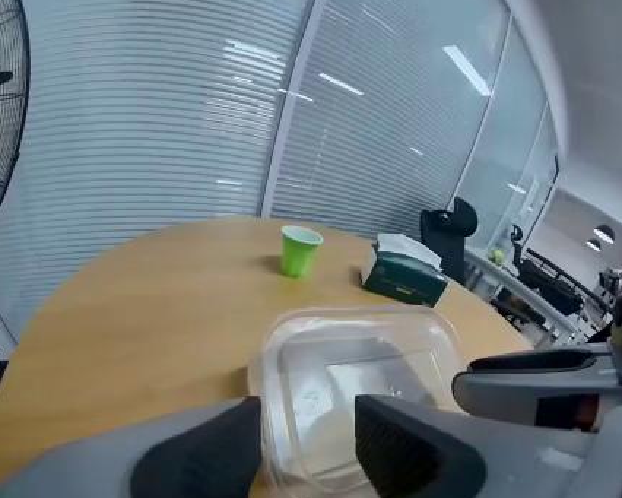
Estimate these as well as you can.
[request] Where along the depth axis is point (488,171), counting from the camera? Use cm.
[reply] Roughly 127.5 cm.
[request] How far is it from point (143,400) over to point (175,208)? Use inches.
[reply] Around 24.3 in, point to point.
